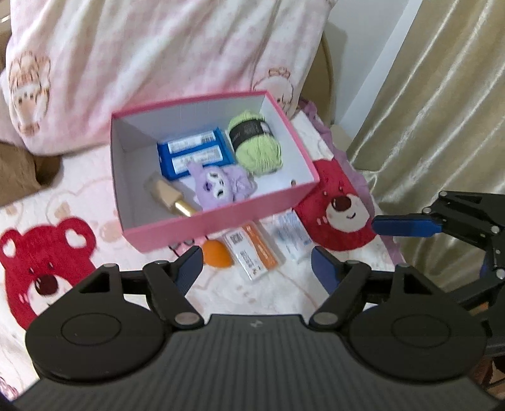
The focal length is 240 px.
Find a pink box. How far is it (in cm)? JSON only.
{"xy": [148, 226], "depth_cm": 25.1}
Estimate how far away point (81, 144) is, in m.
0.338
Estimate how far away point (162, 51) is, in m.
0.305
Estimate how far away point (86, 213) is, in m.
0.329
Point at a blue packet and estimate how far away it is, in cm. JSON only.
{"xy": [207, 147], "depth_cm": 42.1}
